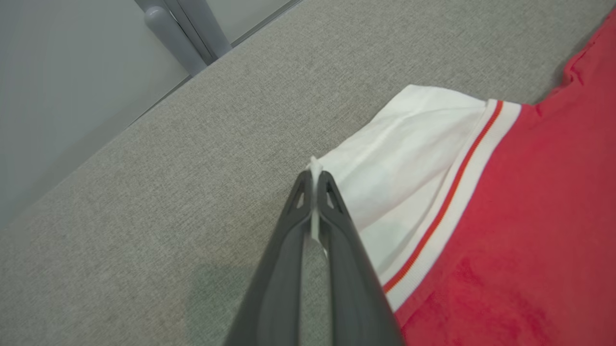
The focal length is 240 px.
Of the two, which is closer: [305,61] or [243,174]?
[243,174]

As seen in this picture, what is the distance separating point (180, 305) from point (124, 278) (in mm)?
42

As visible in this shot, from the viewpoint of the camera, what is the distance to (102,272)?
0.145 meters

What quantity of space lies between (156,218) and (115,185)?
46mm

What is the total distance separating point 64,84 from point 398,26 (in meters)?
0.487

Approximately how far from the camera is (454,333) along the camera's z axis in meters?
0.121

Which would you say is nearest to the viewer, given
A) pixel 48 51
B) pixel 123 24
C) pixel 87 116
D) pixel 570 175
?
pixel 570 175

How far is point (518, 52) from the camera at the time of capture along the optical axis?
6.81 inches

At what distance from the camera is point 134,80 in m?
0.428

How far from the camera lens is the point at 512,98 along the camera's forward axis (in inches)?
6.36

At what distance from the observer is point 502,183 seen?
0.141 meters

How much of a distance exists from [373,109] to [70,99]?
1.628 ft

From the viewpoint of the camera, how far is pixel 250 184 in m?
0.155

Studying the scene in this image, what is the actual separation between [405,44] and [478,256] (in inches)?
6.13

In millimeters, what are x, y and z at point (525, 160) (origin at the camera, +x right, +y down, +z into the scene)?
(139, -3, 145)

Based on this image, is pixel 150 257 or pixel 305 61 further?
pixel 305 61

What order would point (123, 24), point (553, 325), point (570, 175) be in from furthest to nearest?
point (123, 24)
point (570, 175)
point (553, 325)

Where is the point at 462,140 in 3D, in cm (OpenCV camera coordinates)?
(10.0, -1.6, 15.0)

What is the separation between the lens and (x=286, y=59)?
188 mm

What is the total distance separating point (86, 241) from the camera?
0.153 metres

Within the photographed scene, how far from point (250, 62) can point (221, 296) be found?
0.172 m

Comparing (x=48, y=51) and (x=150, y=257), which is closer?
(x=150, y=257)

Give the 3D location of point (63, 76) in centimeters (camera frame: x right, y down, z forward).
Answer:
(-37.7, -13.8, 34.2)
